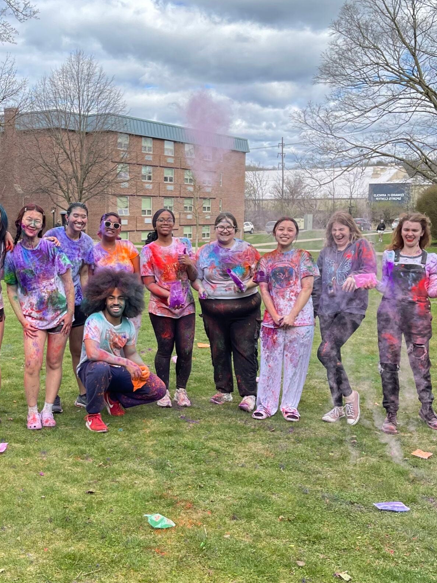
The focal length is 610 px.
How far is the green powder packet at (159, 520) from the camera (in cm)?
353.9
